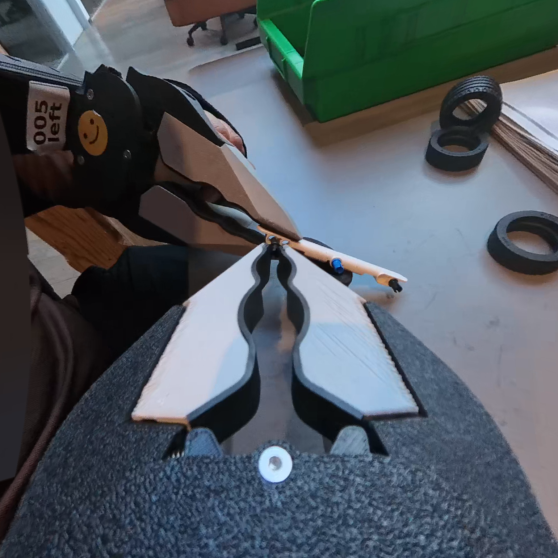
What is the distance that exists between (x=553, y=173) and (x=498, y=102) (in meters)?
0.069

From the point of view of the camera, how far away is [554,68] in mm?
291

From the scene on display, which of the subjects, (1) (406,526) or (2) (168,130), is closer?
(1) (406,526)

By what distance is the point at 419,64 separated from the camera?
286mm

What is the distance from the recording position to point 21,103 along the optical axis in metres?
0.147

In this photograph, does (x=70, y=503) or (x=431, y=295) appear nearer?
(x=70, y=503)

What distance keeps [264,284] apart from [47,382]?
21.9 cm

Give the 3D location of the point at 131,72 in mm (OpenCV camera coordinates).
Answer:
(-83, -116, 162)

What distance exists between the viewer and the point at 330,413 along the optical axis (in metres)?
0.068

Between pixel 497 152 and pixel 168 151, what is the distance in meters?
0.259

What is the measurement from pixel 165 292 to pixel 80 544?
34.2 cm

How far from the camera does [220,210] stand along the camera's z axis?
0.193 m

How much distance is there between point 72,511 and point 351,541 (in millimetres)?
45

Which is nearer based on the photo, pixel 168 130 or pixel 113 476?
pixel 113 476

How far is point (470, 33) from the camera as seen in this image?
0.274 metres

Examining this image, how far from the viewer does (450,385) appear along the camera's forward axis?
0.070 metres

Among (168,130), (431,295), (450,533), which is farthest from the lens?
(431,295)

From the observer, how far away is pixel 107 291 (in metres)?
0.369

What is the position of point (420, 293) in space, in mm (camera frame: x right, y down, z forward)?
(91, 9, 188)

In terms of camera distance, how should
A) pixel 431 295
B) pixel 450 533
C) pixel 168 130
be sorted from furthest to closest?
pixel 431 295 → pixel 168 130 → pixel 450 533

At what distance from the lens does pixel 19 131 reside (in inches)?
6.00

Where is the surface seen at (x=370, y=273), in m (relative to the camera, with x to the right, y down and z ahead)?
(0.053, -0.004, 0.169)

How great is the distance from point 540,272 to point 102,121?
0.279 meters
